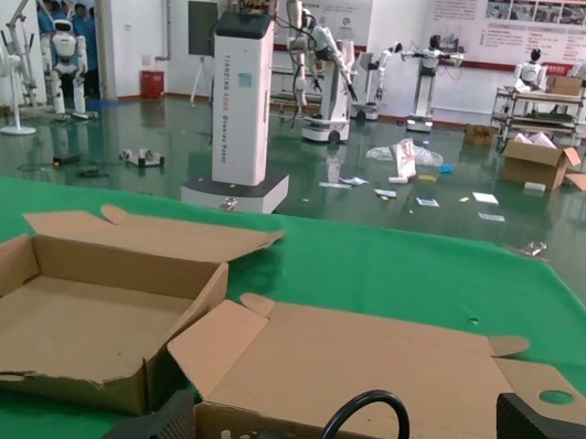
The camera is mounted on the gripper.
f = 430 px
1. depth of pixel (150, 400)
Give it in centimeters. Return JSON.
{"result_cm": 33.5}
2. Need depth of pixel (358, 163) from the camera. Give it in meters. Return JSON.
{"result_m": 4.604}
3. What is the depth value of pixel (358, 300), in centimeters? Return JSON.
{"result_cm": 53.8}
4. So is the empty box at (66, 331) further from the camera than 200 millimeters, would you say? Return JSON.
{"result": true}
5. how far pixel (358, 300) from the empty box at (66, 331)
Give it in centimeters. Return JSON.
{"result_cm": 32.3}
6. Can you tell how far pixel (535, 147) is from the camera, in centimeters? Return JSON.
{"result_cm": 414.8}
